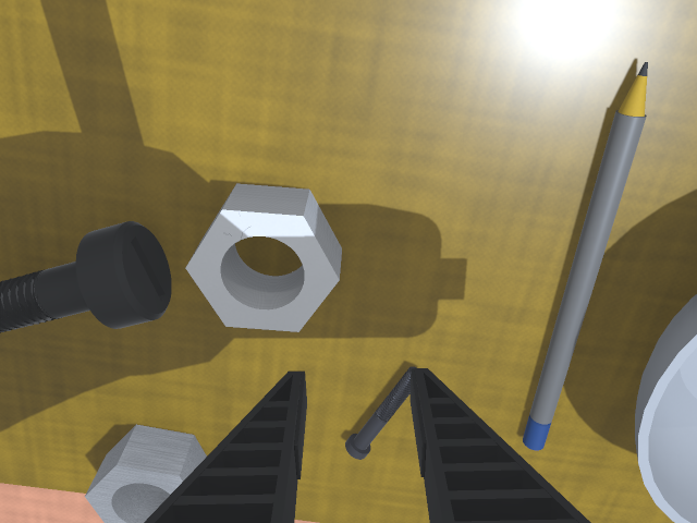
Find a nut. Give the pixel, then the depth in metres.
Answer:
(257, 290), 0.184 metres

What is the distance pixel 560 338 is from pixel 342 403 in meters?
0.081

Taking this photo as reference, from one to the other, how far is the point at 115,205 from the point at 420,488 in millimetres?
159

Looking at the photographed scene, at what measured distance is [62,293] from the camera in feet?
0.565

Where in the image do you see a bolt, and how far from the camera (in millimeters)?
[379, 418], 212 millimeters

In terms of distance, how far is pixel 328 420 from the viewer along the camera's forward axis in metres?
0.222

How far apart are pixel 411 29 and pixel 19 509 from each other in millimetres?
251

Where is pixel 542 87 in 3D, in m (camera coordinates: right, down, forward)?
(0.054, -0.048, 0.163)

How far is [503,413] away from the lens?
21.8 cm

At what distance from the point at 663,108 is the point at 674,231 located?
1.57 inches

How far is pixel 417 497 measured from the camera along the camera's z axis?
0.240 m

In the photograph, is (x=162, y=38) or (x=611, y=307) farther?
(x=611, y=307)

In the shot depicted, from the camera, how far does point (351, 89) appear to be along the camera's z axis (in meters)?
0.165

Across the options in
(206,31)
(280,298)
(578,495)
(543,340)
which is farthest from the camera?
(578,495)

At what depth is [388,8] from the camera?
0.154 meters

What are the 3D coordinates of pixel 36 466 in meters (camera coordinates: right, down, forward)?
(-0.126, 0.083, 0.238)

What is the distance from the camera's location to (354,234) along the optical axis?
0.186 metres

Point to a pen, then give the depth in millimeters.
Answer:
(588, 257), 178 millimeters

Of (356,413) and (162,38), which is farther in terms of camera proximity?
(356,413)

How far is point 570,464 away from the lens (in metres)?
0.229
